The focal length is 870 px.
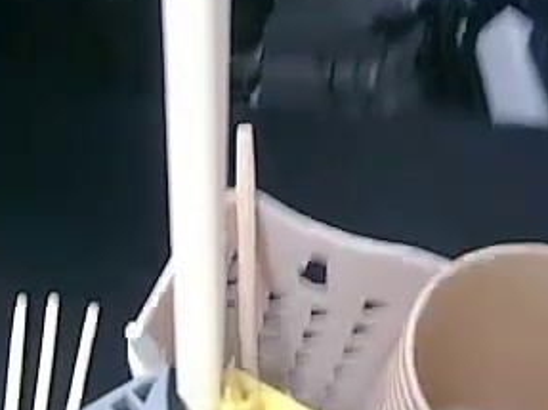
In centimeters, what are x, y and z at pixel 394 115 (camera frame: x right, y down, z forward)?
(7.0, -5.3, 51.7)

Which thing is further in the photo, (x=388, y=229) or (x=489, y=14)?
(x=489, y=14)

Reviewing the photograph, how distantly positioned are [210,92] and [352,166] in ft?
1.26

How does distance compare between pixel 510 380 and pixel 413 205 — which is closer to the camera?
pixel 510 380

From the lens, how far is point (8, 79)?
0.50m

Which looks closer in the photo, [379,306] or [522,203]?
[379,306]

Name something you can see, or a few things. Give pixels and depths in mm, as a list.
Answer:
- basket [298,313]: 314 mm

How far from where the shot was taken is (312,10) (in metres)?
1.57

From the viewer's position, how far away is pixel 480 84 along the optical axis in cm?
139.3

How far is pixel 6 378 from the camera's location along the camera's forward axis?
1.291 feet

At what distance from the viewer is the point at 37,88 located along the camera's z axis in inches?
19.49

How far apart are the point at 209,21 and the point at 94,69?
657 mm

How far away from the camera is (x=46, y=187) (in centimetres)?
45.6

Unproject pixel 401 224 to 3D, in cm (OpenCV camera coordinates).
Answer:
(6.9, 1.0, 47.2)

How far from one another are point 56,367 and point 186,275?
30.3 cm

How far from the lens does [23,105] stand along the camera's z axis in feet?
1.59

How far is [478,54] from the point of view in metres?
1.43

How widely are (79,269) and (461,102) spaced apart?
3.481ft
